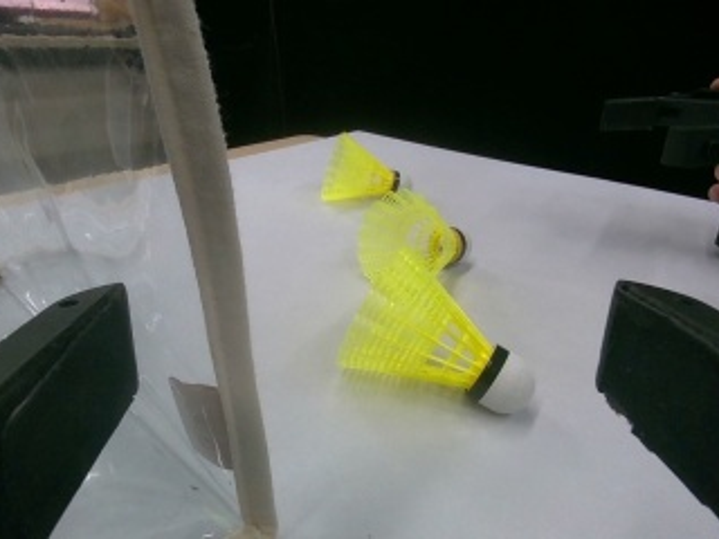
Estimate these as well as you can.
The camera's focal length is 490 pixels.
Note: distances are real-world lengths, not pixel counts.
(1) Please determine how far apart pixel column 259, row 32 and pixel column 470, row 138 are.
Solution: Around 0.759 m.
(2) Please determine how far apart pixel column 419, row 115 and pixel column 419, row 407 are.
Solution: Around 0.956 m.
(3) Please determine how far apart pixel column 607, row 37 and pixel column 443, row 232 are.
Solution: Around 0.654 m.
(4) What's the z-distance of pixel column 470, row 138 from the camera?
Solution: The camera is 0.996 m from pixel column 470, row 138.
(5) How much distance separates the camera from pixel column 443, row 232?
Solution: Looks like 0.323 m.
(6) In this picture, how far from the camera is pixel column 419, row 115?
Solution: Looks like 1.083 m.
